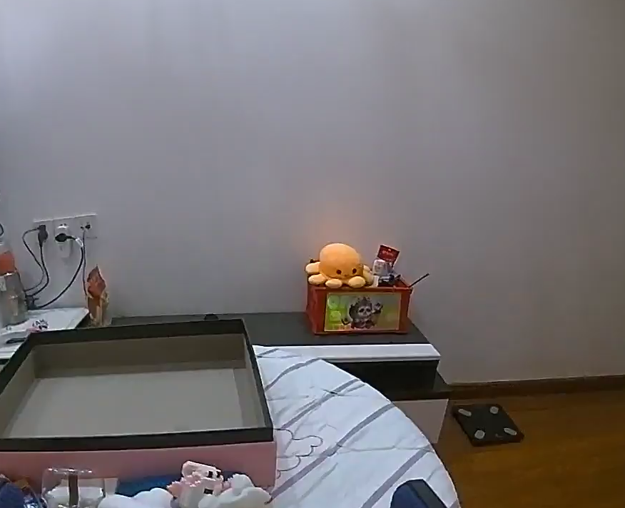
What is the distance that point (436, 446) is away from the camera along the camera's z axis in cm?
146.9

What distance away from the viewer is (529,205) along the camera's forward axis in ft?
5.53

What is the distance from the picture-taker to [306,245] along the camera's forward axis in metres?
1.57

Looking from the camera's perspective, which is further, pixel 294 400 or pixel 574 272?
pixel 574 272

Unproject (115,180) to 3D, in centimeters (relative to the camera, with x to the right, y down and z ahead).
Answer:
(-65.2, -27.8, 139.9)

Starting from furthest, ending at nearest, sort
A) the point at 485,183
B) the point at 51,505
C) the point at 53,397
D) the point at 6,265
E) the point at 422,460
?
the point at 485,183, the point at 6,265, the point at 53,397, the point at 422,460, the point at 51,505

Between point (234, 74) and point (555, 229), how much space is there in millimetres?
1413

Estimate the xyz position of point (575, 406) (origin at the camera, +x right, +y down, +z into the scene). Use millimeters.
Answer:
(1347, 625, 1811)

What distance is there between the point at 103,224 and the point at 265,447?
4.334 ft

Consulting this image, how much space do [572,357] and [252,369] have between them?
2.04 m

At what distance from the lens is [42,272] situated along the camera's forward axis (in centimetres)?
139.7

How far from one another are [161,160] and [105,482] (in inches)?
50.50

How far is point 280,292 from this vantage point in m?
1.58

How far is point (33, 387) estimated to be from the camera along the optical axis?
17.23 inches

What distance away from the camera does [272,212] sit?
152.3 centimetres

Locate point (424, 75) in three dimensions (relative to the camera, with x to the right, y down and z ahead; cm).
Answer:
(44.1, -67.1, 151.2)

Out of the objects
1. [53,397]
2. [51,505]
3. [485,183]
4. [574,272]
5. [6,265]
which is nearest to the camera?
[51,505]

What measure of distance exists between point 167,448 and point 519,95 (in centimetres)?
181.4

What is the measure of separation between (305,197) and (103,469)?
130.3 cm

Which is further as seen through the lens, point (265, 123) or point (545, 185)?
point (545, 185)

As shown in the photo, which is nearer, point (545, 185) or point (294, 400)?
point (294, 400)

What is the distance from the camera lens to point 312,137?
1.49 metres

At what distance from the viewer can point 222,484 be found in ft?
0.94
